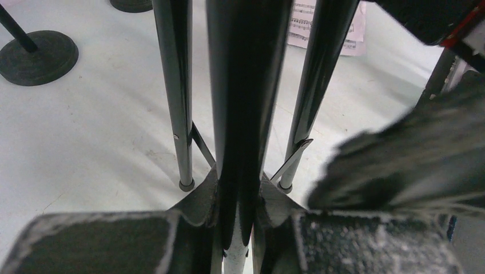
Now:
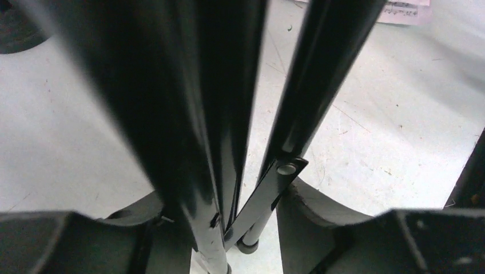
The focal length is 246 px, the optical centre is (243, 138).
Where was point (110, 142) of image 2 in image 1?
[124, 151]
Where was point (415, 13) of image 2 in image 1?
[354, 46]
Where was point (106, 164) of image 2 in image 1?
[123, 168]
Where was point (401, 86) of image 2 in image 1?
[345, 101]
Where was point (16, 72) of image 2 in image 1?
[42, 100]
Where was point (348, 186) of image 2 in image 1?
[308, 175]
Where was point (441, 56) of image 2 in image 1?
[374, 78]
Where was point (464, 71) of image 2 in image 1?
[390, 89]
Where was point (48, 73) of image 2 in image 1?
[69, 99]
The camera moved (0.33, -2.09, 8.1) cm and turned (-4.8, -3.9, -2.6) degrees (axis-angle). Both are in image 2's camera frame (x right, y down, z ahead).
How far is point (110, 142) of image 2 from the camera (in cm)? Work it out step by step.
In image 1: (124, 151)
Lens distortion: small
Corrected for the turn = (124, 151) rotated by (4.8, 3.9, 2.6) degrees = (144, 125)
Disparity in x = 144 - 110 = 34 px
Pixels from centre = 144 - 243 = -99 px
Depth = (focal length * move right - pixels from centre * move ahead) / disparity = (246 * 0.33 - (-99) * 8.1) / 34 = (81.18 - (-801.9)) / 34 = 883.08 / 34 = 26.0 cm
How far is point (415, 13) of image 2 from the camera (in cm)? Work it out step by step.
In image 1: (354, 46)
Lens distortion: small
Corrected for the turn = (354, 46) rotated by (4.8, 3.9, 2.6) degrees = (384, 24)
Disparity in x = 384 - 415 = -31 px
Pixels from centre = 384 - 243 = 141 px
Depth = (focal length * move right - pixels from centre * move ahead) / disparity = (246 * 0.33 - 141 * 8.1) / (-31) = (81.18 - 1142.1) / (-31) = -1060.92 / (-31) = 34.2 cm
